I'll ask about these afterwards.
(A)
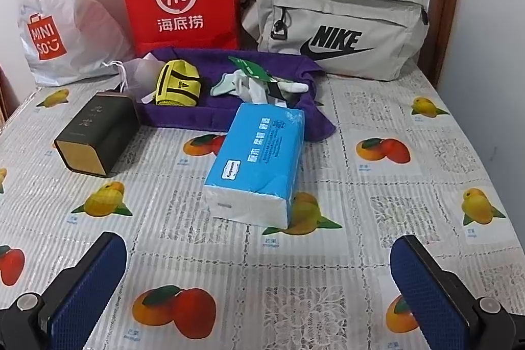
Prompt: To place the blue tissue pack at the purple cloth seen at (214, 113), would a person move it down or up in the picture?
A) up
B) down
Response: A

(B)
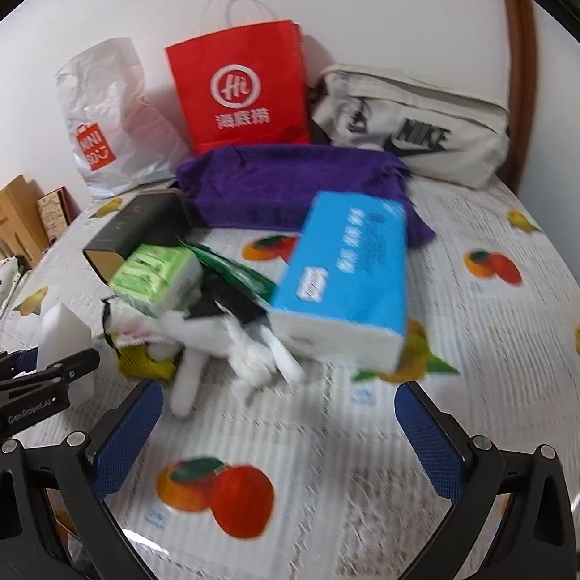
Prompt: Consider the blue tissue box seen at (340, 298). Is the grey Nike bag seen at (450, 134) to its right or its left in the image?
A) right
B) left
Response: A

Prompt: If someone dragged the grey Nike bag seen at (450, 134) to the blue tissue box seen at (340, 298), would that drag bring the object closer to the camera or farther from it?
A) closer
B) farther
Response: A

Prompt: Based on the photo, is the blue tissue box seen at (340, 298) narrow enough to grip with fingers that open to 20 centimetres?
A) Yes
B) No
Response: A

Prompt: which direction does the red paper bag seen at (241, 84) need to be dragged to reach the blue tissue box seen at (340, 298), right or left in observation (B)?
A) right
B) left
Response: A

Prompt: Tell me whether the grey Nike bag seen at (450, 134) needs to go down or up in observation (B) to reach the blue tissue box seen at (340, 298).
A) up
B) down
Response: B

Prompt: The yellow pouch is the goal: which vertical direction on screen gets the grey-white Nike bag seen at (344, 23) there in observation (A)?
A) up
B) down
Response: B

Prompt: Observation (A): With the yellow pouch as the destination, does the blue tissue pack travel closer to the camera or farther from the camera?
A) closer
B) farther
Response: B

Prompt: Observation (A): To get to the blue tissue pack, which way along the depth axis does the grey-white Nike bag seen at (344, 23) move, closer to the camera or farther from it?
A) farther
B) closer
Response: B

